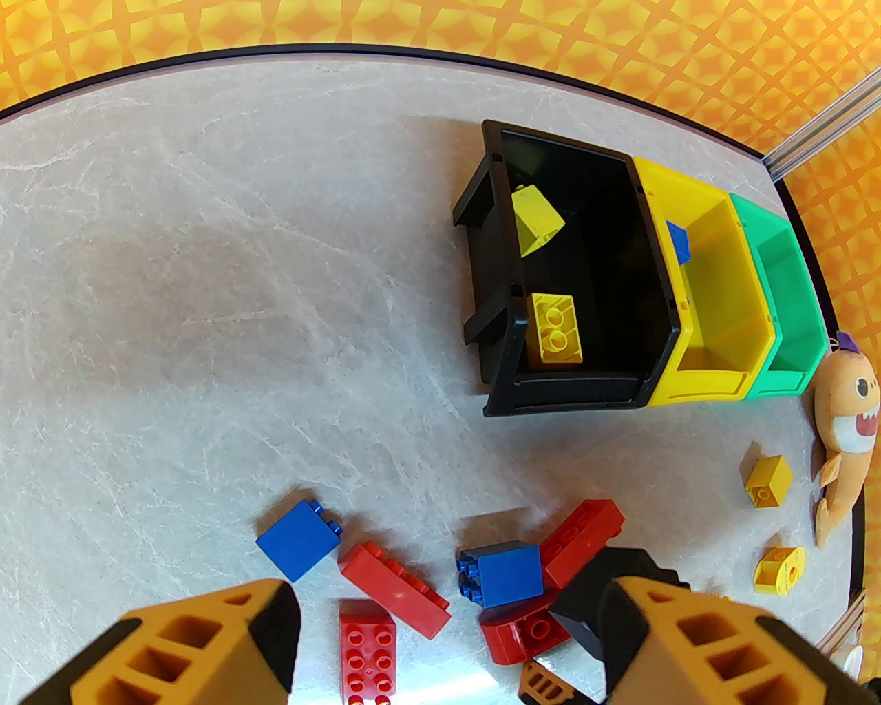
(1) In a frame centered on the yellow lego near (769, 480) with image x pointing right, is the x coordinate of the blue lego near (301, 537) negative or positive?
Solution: negative
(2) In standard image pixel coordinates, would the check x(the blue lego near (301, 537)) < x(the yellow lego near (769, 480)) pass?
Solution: yes
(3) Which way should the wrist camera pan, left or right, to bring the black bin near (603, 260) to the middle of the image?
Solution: right
